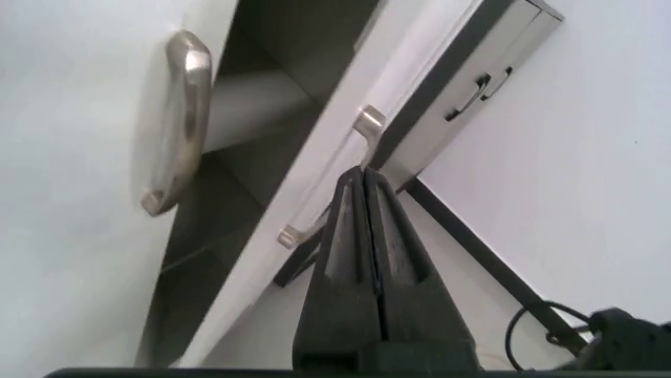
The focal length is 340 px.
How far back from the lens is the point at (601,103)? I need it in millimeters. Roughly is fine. 852 millimetres
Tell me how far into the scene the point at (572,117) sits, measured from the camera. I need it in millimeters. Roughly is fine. 893 millimetres
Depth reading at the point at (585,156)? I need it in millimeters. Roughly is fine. 909 millimetres
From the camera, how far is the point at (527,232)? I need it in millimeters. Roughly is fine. 1056 millimetres
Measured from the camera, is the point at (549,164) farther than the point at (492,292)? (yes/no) no
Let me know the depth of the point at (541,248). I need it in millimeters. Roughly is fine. 1050 millimetres
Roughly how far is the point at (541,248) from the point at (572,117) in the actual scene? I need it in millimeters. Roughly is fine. 407 millimetres
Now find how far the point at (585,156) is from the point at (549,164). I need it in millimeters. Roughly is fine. 85 millimetres
